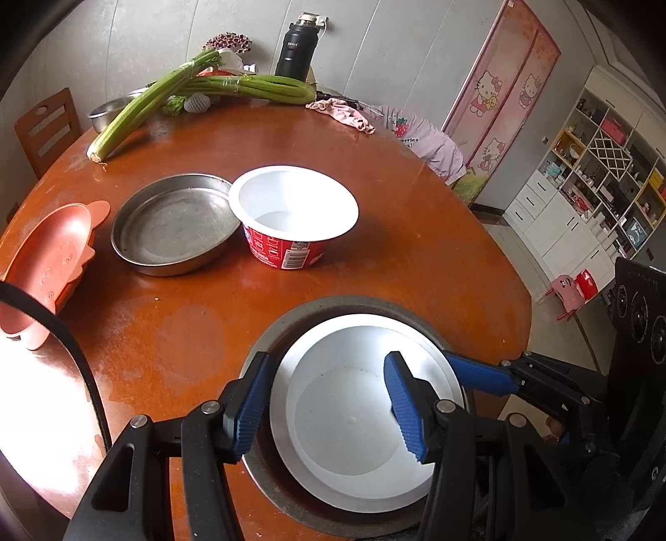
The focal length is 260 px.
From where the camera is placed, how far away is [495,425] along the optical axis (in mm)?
66

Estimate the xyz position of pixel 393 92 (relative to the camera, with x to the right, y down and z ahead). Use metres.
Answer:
(0.349, -1.095, 1.065)

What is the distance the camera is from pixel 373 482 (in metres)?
0.11

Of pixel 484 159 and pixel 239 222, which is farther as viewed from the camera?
pixel 484 159

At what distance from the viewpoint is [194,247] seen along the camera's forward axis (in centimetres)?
20.5

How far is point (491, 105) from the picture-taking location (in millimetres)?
1194

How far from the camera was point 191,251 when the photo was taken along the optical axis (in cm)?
20.2

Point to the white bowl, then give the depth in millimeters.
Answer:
(354, 420), 147 millimeters

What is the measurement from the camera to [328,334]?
0.13 metres

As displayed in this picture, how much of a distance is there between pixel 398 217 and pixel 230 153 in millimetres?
263

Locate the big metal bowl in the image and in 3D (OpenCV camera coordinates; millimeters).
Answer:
(287, 329), at (-23, 21, 139)

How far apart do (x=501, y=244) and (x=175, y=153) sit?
2682 millimetres

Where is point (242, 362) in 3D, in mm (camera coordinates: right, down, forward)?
(-60, 49, 163)

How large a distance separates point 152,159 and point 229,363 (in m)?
0.34

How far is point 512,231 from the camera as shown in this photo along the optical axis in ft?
8.04

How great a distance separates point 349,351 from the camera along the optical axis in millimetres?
152

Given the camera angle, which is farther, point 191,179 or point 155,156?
point 155,156

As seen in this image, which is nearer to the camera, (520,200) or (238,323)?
(238,323)

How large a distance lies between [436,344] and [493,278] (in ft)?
0.75
